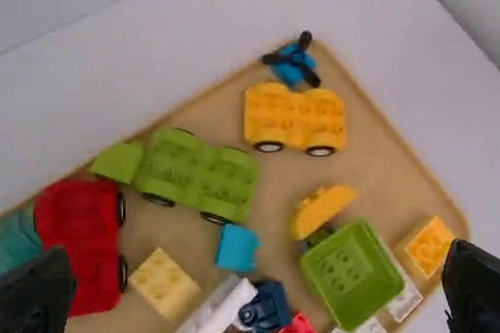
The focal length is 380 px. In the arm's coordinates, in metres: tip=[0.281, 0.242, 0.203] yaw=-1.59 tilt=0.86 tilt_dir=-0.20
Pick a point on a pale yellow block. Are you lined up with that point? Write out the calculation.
Pale yellow block: pixel (165, 282)
Going straight down, the gripper lands at: (197, 276)
Gap right in the picture ≈ -0.025 m
Gap up in the picture ≈ -0.004 m
Picture right, in the arm's axes = (cos(yaw), sin(yaw)) = (cos(-1.59), sin(-1.59)) = (-0.019, -1.000)
Picture up, in the arm's axes = (-sin(yaw), cos(yaw)) = (1.000, -0.019)
Move = gap right * picture right + gap up * picture up = -0.025 * (-0.019, -1.000) + (-0.004) * (1.000, -0.019) = (-0.004, 0.025) m
Target = tip + move = (0.281, 0.242) + (-0.004, 0.025) = (0.277, 0.267) m
Length of the move = sqrt((-0.004)^2 + 0.025^2) = 0.025 m
Lined up (within 0.02 m)? 0.025 >= 0.02, so no
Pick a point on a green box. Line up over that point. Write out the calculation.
Green box: pixel (353, 275)
Going straight down, the gripper lands at: (197, 276)
Gap right in the picture ≈ 0.125 m
Gap up in the picture ≈ 0.000 m
Picture right, in the arm's axes = (cos(yaw), sin(yaw)) = (cos(-1.59), sin(-1.59)) = (-0.019, -1.000)
Picture up, in the arm's axes = (-sin(yaw), cos(yaw)) = (1.000, -0.019)
Move = gap right * picture right + gap up * picture up = 0.125 * (-0.019, -1.000) + 0.000 * (1.000, -0.019) = (-0.002, -0.125) m
Target = tip + move = (0.281, 0.242) + (-0.002, -0.125) = (0.279, 0.117) m
Length of the move = sqrt((-0.002)^2 + (-0.125)^2) = 0.125 m
Lined up before the move (within 0.02 m)? 0.125 >= 0.02, so no
